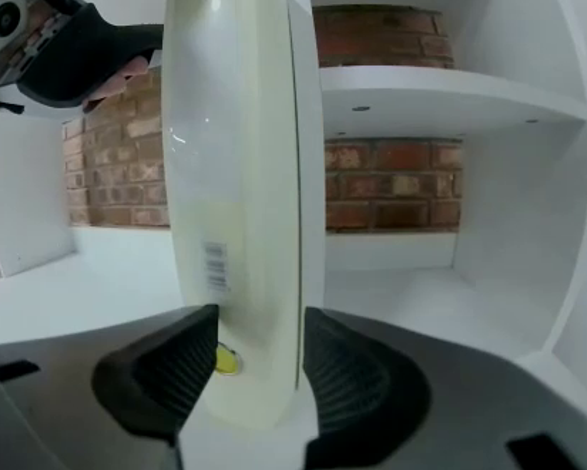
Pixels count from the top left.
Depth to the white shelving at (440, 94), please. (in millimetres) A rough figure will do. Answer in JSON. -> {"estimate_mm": 113}
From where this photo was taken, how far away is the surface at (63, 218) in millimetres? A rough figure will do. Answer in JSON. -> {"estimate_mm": 409}
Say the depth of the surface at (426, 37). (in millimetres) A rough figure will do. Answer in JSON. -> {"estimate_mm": 310}
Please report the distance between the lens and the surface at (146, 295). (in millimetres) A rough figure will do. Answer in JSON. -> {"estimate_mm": 324}
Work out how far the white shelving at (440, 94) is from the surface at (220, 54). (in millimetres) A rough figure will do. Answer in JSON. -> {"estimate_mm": 138}
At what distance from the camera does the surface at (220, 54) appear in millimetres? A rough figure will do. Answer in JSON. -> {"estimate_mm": 72}
